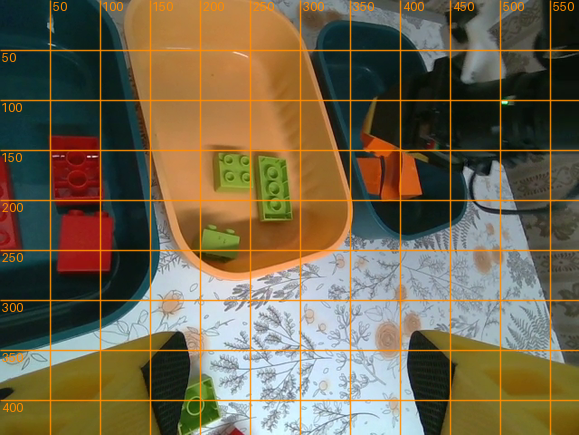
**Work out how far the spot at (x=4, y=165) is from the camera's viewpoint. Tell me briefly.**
Approximately 239 mm.

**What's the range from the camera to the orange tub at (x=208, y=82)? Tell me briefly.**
About 349 mm.

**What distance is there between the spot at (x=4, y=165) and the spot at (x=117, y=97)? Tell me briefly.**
approx 88 mm

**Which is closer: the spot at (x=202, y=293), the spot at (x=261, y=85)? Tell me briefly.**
Closer: the spot at (x=202, y=293)

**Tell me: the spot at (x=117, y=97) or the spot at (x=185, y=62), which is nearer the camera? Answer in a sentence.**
The spot at (x=117, y=97) sits closer.

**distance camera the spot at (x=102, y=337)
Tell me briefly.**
Estimated at 262 mm.

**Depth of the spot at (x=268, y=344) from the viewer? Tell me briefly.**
323 mm, roughly.

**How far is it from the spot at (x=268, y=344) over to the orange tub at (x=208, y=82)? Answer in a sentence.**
My estimate is 260 mm.

